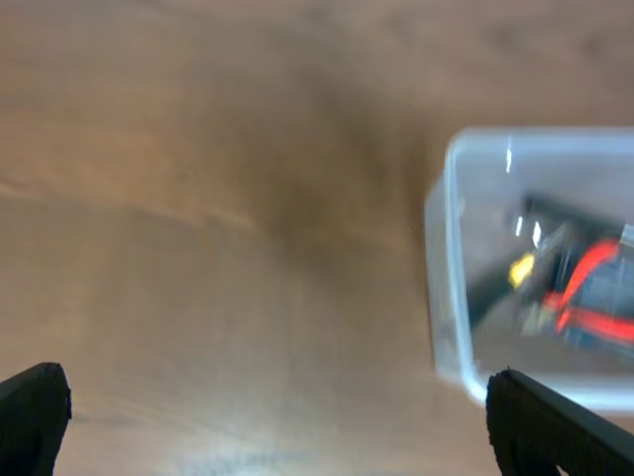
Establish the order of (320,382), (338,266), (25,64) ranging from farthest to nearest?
(25,64)
(338,266)
(320,382)

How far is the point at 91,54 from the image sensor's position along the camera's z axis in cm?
43.6

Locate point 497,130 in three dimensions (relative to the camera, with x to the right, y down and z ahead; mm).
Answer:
(175, -105, 436)

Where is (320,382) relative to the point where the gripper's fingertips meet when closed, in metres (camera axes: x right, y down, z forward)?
(0.012, 0.088, 0.269)

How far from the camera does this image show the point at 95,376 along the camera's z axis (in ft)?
1.156

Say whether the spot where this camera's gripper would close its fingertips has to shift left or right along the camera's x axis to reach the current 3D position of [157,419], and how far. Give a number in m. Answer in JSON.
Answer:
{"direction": "left", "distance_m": 0.124}

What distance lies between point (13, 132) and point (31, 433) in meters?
0.440

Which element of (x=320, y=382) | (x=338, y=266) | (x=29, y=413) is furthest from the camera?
(x=338, y=266)

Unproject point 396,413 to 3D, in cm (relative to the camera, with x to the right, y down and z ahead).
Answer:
(6.5, 14.5, 36.1)

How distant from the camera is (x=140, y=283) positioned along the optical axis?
1.233 ft

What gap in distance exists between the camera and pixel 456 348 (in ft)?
0.926

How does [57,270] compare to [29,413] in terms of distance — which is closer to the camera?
[29,413]

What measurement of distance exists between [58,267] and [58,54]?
0.236 m

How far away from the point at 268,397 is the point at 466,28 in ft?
1.381

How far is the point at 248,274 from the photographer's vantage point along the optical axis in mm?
384

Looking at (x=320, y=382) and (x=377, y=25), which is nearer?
(x=320, y=382)

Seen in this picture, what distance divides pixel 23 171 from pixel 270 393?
32.1 centimetres

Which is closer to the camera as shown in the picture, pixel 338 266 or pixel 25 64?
pixel 338 266

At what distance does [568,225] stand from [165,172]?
374mm

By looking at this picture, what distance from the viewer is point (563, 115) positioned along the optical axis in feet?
1.459

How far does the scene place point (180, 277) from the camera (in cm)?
38.0

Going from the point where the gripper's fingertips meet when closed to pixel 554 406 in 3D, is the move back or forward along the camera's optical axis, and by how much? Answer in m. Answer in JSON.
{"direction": "back", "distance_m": 0.017}

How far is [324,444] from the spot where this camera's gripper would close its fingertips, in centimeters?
29.0

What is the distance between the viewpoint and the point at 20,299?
36.5 cm

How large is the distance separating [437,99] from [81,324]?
15.82 inches

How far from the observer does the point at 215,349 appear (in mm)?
365

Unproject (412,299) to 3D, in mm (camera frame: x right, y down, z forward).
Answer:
(83, 54, 387)
